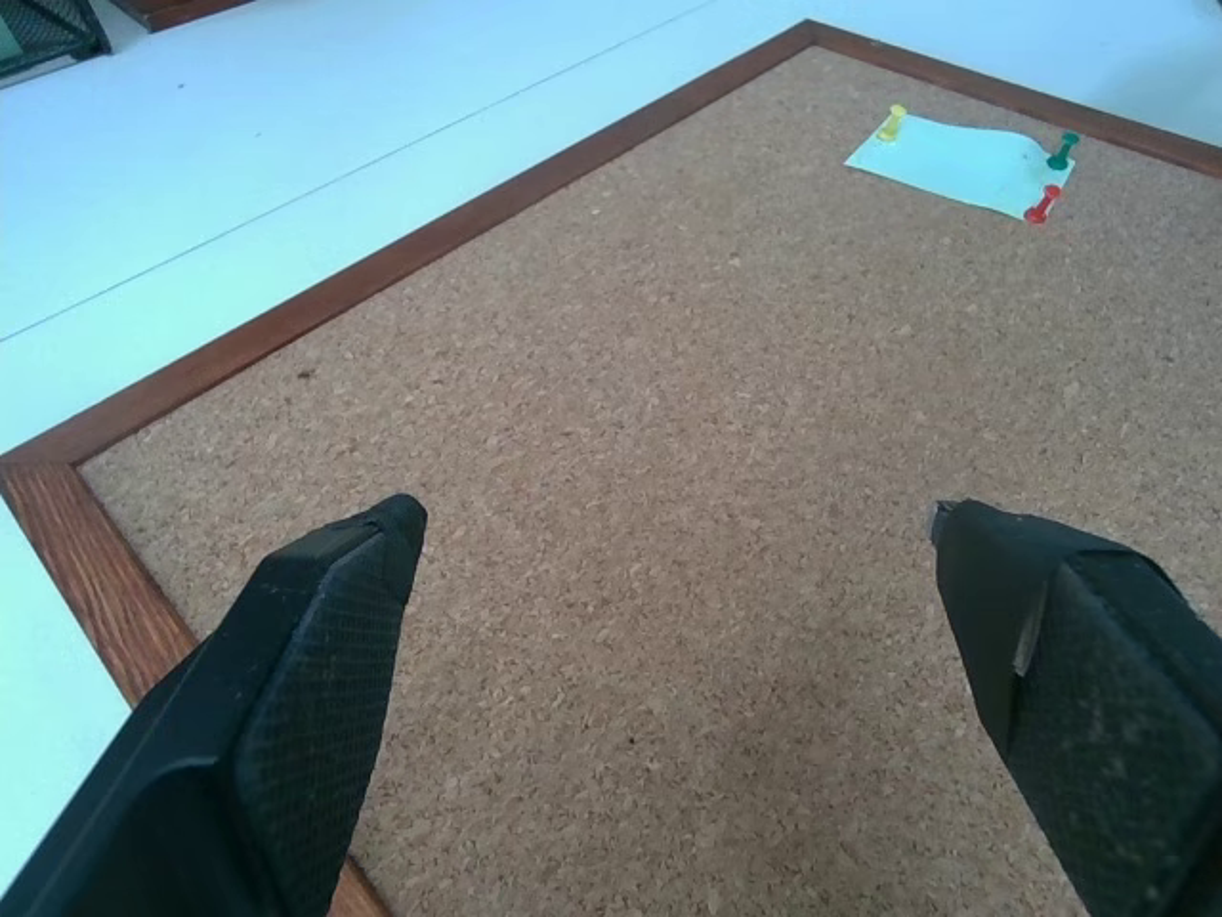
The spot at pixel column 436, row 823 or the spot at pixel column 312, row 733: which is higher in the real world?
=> spot at pixel column 312, row 733
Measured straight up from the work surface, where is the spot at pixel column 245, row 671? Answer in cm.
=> 9.8
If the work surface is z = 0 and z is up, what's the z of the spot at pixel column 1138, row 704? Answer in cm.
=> 9.2
